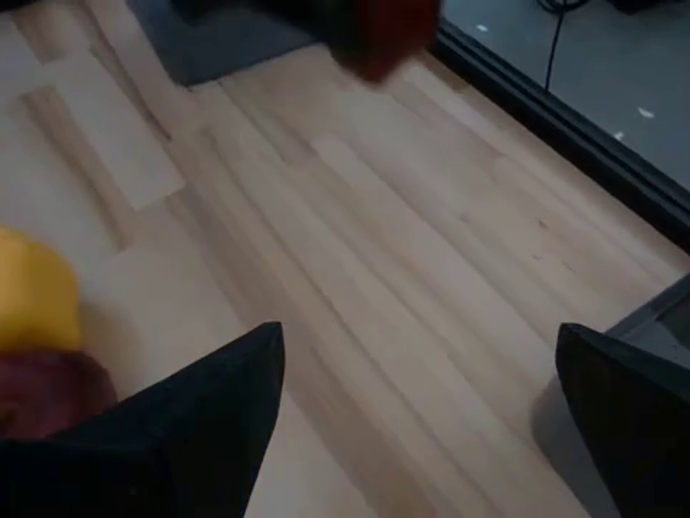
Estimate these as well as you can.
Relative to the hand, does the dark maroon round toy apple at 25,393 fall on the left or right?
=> Left, no doubt.
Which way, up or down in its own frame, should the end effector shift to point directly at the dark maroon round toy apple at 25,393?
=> Shift down.
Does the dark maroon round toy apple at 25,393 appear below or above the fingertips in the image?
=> The dark maroon round toy apple at 25,393 appears below the fingertips in the image.
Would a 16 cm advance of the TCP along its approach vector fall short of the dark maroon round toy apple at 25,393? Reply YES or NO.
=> NO
